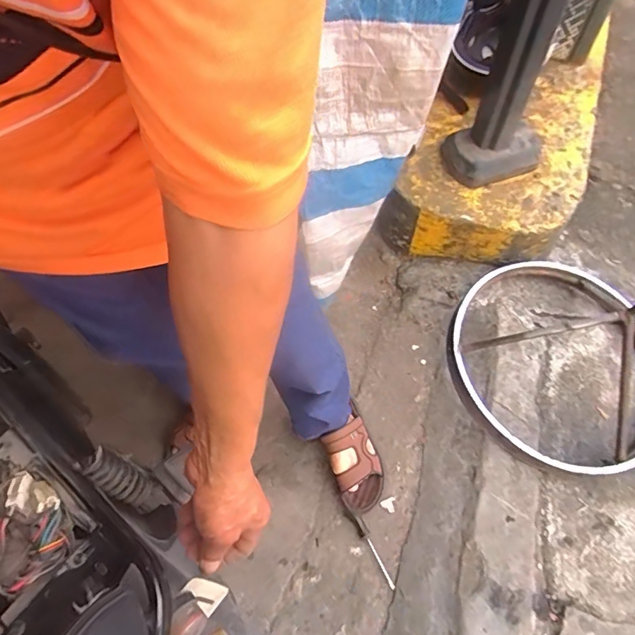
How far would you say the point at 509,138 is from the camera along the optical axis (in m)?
1.025

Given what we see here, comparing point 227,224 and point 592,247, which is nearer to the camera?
point 227,224

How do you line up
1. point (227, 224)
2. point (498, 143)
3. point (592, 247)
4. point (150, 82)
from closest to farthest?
point (150, 82), point (227, 224), point (498, 143), point (592, 247)

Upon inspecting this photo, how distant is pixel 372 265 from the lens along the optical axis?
4.026ft

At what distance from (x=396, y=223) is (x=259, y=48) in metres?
1.000

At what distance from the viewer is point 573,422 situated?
96.6cm

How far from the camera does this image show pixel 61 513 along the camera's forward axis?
18.31 inches

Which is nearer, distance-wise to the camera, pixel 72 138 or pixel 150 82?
pixel 150 82

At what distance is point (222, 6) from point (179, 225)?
0.404ft

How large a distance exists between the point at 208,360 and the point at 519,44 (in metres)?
0.871

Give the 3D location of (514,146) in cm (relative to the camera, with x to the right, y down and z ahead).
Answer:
(44.1, -38.4, 103.1)

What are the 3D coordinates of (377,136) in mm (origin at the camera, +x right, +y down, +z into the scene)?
(83, -251, 635)

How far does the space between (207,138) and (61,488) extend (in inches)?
16.69

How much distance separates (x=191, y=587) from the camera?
1.488 feet

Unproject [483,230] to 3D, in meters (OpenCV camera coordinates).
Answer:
(0.365, -0.191, 1.013)

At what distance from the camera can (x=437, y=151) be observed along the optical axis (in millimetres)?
1103

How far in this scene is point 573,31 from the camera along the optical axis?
1159 mm

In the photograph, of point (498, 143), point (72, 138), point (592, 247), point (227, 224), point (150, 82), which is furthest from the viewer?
point (592, 247)

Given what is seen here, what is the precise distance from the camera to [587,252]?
1209 millimetres

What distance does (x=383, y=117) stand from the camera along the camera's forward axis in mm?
614

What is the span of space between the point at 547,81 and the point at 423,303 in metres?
0.678

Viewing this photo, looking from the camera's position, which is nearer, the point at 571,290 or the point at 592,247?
the point at 571,290

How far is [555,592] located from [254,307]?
2.852 ft
